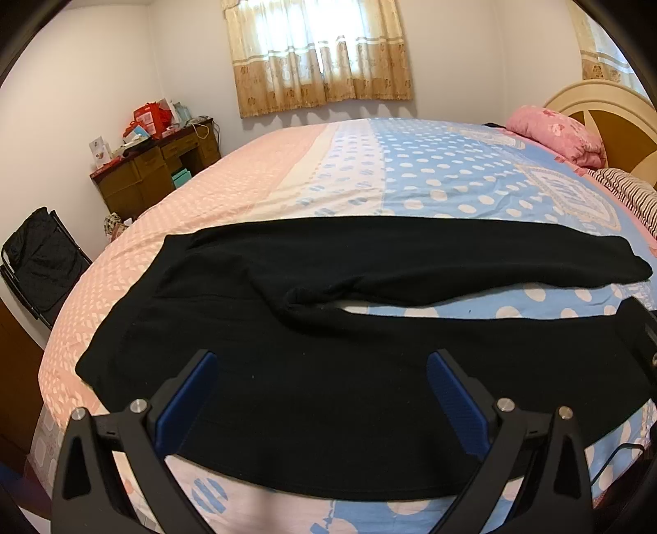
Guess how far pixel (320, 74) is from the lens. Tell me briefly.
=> The distance between the lens and pixel (320, 74) is 1.56 m.
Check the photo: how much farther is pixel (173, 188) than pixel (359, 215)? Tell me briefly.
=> Relative to the camera, pixel (173, 188) is deeper than pixel (359, 215) by 1.24 m.
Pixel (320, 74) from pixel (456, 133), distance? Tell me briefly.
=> Between pixel (320, 74) and pixel (456, 133), the distance is 1.46 m.
